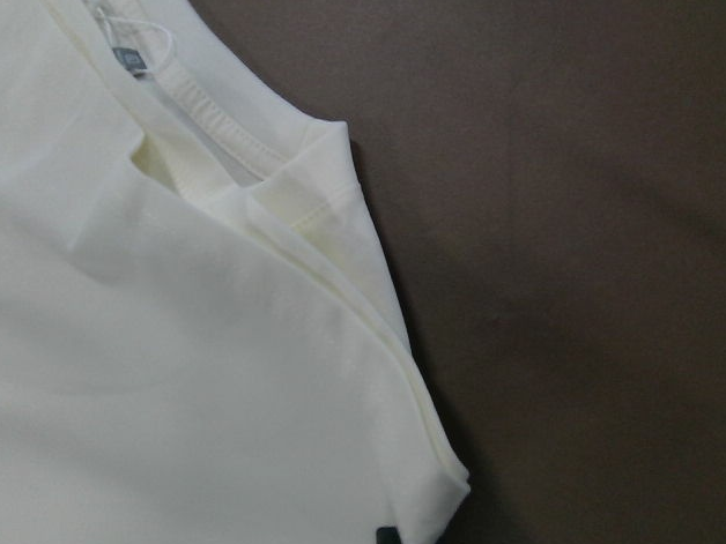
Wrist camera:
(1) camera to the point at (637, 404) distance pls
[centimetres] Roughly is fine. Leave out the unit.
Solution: 16
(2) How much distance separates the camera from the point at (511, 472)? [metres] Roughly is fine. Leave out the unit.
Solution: 0.17
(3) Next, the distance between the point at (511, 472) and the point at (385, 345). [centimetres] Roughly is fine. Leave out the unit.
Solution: 6
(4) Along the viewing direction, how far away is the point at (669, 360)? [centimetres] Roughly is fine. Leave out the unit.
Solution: 16
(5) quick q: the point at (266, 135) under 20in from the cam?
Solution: yes
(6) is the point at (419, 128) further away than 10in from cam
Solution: no
